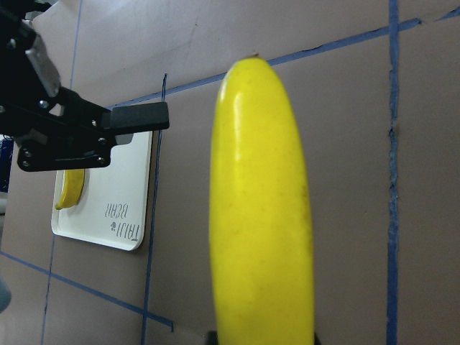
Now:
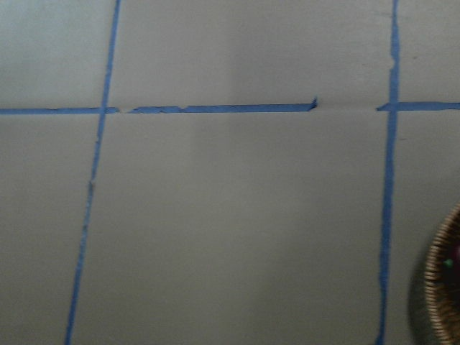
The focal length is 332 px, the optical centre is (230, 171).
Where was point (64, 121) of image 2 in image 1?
[332, 59]
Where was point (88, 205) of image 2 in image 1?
[390, 155]
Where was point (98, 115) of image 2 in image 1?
[387, 36]
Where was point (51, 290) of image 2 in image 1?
[348, 271]
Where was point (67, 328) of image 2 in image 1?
[384, 323]
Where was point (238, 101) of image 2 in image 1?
out of view
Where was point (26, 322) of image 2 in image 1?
[315, 312]
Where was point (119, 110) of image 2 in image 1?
[423, 20]
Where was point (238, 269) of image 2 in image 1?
out of view
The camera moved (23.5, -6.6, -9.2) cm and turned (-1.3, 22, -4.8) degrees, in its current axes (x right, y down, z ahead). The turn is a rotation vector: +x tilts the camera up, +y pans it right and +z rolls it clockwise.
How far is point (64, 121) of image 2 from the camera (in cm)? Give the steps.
Same point in image 1: (332, 59)
Lens distortion: small
With the camera's turn undone = (332, 59) rotated by (1.3, -22, 4.8) degrees = (211, 59)
Parallax in x = 211 − 64 = 147 px
Pixels from centre = 211 − 230 = -19 px
Depth = (focal length × move right − pixels from centre × move ahead) / parallax = (332 × 23.5 − (-19) × (-9.2)) / 147 = (7802 − 174.8) / 147 = 7627.2 / 147 = 51.9 cm
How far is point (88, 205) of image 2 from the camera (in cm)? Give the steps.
Same point in image 1: (390, 155)
Lens distortion: small
With the camera's turn undone = (390, 155) rotated by (1.3, -22, 4.8) degrees = (253, 156)
Parallax in x = 253 − 88 = 165 px
Pixels from centre = 253 − 230 = 23 px
Depth = (focal length × move right − pixels from centre × move ahead) / parallax = (332 × 23.5 − 23 × (-9.2)) / 165 = (7802 − (-211.6)) / 165 = 8013.6 / 165 = 48.6 cm
